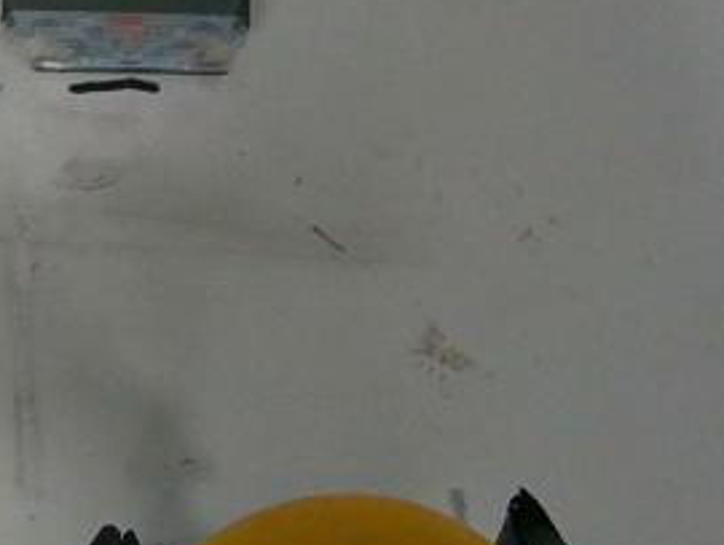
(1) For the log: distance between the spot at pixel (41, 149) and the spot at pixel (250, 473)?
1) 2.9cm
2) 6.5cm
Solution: 2) 6.5cm
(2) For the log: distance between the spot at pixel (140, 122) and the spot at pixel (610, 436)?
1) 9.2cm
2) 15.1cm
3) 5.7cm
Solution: 1) 9.2cm
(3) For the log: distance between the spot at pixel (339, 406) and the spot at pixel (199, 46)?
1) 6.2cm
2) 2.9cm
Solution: 1) 6.2cm
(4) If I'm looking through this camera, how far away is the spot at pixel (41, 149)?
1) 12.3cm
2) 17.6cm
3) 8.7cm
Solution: 2) 17.6cm
